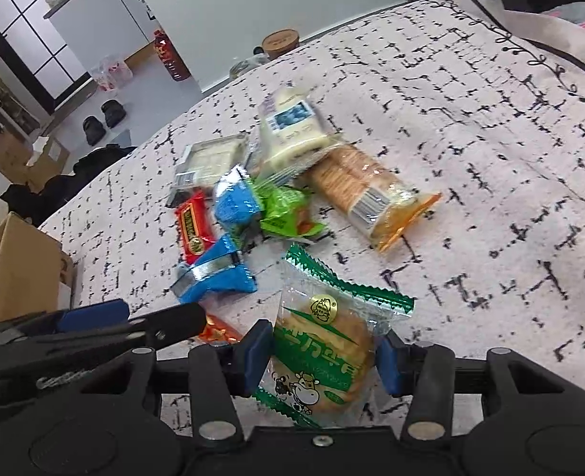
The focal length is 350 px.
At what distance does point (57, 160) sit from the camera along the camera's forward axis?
1.649 metres

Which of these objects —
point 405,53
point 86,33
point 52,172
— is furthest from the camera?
point 86,33

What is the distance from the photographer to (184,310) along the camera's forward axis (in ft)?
0.569

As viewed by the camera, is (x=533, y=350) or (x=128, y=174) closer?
(x=533, y=350)

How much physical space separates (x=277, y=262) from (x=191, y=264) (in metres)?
0.059

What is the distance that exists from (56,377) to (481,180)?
9.32 inches

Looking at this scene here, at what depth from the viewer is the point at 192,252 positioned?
0.260m

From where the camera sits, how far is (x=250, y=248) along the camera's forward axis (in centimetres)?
25.8

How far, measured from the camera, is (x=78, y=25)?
5.771 feet

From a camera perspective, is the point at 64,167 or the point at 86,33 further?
the point at 86,33

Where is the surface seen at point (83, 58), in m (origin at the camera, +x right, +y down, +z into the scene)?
(-1.498, -1.248, 1.956)

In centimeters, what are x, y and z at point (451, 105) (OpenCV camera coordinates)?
(11.9, -10.2, 24.0)

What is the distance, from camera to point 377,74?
0.280 m

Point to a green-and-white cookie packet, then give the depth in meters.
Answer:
(322,348), 0.129 meters

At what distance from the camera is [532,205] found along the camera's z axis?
164 mm

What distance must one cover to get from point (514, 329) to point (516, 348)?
0.036 ft

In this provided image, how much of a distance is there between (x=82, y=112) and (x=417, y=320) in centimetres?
266.2

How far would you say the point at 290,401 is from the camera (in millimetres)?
136
